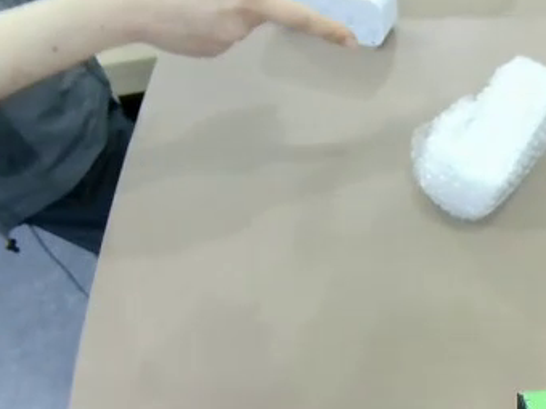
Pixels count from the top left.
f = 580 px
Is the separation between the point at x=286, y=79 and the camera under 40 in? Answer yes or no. Yes
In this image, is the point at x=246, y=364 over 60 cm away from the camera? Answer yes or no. No
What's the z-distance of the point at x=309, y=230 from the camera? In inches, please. 20.1 in
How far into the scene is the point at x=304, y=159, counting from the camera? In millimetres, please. 552 mm
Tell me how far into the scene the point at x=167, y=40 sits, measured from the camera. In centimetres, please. 39.8 cm
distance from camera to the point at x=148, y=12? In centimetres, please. 38.2 cm
